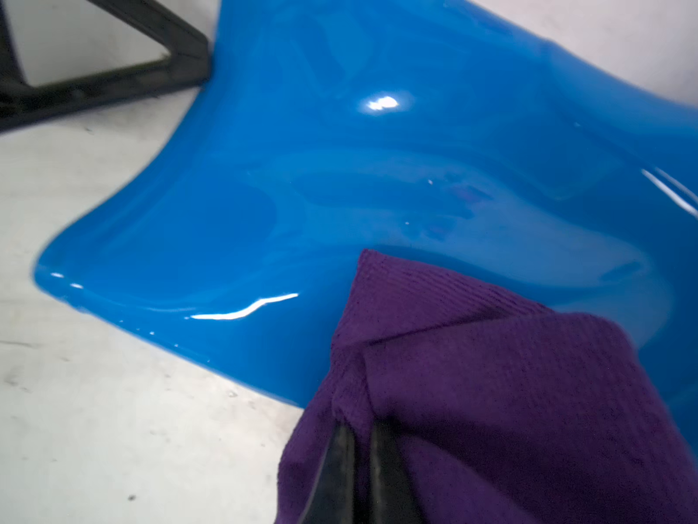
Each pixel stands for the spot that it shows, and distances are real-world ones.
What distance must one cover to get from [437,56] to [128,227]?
0.14 metres

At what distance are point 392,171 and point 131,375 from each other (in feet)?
0.44

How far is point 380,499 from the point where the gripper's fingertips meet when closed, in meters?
0.04

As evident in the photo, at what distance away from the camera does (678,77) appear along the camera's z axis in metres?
0.11

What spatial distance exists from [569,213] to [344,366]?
97 mm

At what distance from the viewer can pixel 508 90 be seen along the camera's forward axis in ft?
0.36

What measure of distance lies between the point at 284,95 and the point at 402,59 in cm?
4.7

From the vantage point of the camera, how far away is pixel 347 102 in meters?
0.11

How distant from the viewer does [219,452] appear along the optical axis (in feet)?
0.41

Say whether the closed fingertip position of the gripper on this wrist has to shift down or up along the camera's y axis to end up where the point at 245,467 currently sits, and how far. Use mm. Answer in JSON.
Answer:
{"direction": "down", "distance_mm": 30}

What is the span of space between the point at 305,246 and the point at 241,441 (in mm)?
82

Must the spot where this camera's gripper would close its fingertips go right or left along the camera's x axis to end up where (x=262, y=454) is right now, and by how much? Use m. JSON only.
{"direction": "left", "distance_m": 0.041}

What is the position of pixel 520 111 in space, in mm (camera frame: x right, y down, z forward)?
(67, -54, 110)

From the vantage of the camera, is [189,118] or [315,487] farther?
[189,118]

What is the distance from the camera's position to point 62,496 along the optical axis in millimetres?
132

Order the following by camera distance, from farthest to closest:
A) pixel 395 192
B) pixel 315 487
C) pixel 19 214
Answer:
pixel 19 214 > pixel 395 192 > pixel 315 487

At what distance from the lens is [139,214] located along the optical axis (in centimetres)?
12.2

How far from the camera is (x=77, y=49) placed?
0.444ft

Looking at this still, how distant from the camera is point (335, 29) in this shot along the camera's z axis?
4.48 inches

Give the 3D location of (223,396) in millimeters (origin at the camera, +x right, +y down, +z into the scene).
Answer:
(-53, 53, 127)

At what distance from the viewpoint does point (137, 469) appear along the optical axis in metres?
0.13

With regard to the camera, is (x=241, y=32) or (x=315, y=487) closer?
(x=315, y=487)

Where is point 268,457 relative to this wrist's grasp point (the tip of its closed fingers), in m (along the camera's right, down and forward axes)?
(-0.039, 0.026, 0.030)

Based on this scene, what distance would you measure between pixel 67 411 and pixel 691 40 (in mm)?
300

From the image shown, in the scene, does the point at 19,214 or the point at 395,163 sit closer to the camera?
the point at 395,163

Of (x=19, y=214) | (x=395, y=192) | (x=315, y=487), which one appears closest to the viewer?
(x=315, y=487)

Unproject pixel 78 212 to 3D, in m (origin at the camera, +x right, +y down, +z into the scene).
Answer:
(-0.114, -0.020, 0.131)
